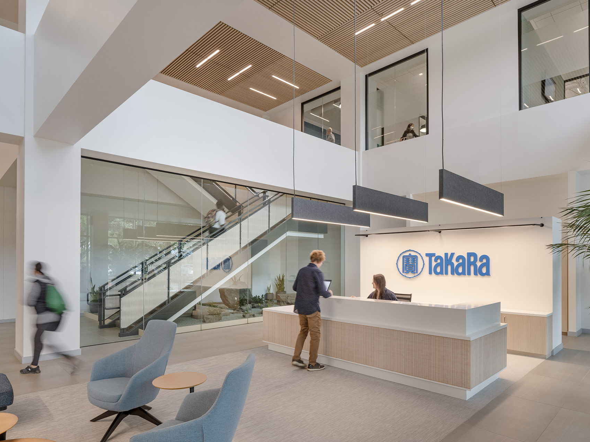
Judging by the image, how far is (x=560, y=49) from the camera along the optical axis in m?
8.26

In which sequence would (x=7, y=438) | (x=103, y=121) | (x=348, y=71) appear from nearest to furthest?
(x=7, y=438), (x=103, y=121), (x=348, y=71)

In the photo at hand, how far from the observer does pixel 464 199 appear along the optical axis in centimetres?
492

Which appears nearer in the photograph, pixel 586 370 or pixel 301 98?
pixel 586 370

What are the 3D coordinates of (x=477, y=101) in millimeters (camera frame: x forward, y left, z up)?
(9294, -4539, 2978)

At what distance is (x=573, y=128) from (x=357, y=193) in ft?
18.6

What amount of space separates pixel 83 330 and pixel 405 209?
234 inches

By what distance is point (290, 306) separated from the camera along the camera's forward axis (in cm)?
671

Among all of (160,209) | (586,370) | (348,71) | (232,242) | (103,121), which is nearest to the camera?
(586,370)

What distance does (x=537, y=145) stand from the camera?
319 inches

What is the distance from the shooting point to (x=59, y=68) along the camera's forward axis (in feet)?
13.8

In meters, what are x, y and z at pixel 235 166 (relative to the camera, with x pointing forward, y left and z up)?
(8.13, 1.31, 1.20)

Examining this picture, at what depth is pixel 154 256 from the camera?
7395mm

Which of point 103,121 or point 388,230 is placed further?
point 388,230

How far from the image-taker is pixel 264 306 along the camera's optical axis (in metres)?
9.52

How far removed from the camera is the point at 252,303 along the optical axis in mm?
9348

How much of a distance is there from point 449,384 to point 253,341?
3784 mm

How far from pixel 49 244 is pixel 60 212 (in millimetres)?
526

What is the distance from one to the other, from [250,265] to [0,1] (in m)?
7.81

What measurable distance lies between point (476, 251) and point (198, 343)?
5648mm

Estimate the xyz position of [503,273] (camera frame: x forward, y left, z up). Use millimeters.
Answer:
(6950, -3881, -983)

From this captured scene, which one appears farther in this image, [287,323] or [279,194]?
[279,194]

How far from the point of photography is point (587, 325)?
813 cm
